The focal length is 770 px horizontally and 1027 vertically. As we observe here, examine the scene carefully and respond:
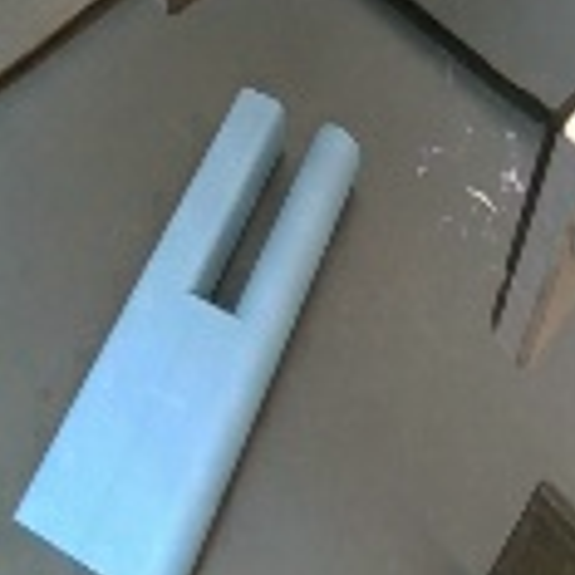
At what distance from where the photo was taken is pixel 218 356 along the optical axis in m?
0.25

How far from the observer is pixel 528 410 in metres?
0.26

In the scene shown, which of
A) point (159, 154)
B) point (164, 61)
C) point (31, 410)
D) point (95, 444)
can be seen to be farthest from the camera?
point (164, 61)

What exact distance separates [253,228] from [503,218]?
0.319 feet

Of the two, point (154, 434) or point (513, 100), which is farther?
point (513, 100)

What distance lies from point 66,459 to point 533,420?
15.2 cm

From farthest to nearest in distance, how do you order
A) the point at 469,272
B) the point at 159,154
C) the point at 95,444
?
the point at 159,154
the point at 469,272
the point at 95,444

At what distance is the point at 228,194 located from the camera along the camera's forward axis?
0.28m

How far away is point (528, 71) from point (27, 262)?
0.21 m

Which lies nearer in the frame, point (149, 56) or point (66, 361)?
point (66, 361)

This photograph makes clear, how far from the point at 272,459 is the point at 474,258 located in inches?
3.83

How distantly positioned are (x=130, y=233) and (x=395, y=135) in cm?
11.2

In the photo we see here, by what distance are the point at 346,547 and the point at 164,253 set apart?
0.319 ft

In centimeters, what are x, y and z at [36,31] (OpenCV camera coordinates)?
(-11.0, -8.4, 33.7)

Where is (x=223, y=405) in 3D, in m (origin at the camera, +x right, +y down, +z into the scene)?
(-0.020, 0.028, 0.243)

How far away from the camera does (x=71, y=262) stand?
29.3 cm

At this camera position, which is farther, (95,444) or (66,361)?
(66,361)

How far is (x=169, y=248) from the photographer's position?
27.0cm

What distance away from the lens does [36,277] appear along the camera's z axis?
0.29m

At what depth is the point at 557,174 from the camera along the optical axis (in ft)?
0.36

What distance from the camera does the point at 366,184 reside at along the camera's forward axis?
12.09 inches

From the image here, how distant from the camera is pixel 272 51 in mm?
342

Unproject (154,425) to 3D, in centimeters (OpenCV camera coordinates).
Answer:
(-4.1, 3.2, 23.9)
